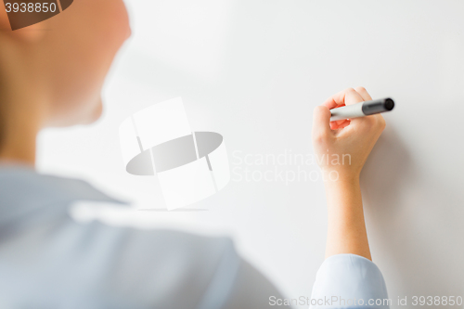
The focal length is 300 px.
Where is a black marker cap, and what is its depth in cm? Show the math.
Location: (378, 106)
Endpoints: (363, 109), (393, 102)
Size in the image = √((393 - 363)² + (109 - 102)²) = 31 px
True size ≈ 4.4 cm
Depth = focal length · true size / size in the image = 300 · 4.4 / 31 = 42.6 cm
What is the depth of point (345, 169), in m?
0.51
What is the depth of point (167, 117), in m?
0.62
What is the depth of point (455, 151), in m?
0.51
